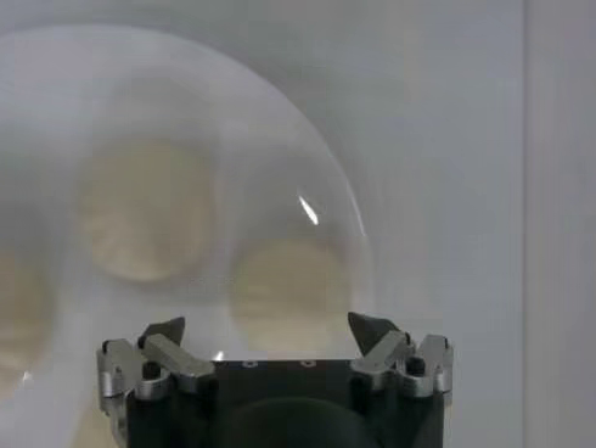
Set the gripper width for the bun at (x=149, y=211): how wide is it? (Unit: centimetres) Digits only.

8.0

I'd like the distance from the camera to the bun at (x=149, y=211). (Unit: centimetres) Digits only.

24.6

